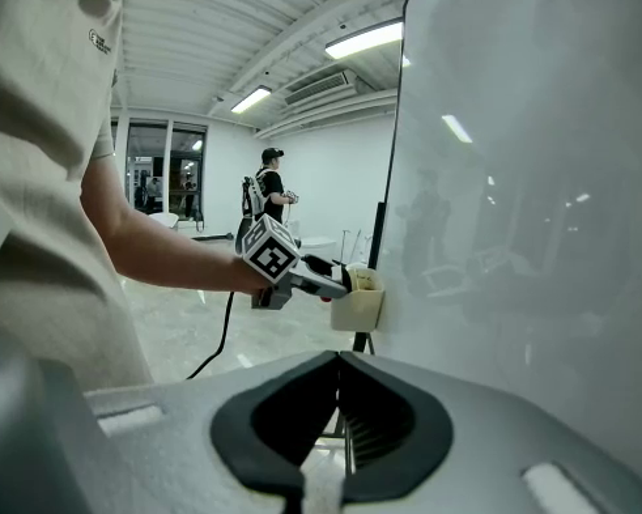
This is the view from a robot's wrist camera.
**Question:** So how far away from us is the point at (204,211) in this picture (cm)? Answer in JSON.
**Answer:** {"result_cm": 414.5}

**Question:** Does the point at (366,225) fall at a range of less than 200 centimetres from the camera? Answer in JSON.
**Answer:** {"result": false}

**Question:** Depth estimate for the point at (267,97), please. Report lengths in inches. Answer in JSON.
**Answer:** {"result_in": 113.3}

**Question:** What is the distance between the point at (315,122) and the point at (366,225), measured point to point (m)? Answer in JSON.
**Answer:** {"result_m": 2.252}

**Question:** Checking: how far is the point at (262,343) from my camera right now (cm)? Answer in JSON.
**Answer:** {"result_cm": 152.9}

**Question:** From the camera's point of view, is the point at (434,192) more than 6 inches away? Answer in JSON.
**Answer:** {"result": true}

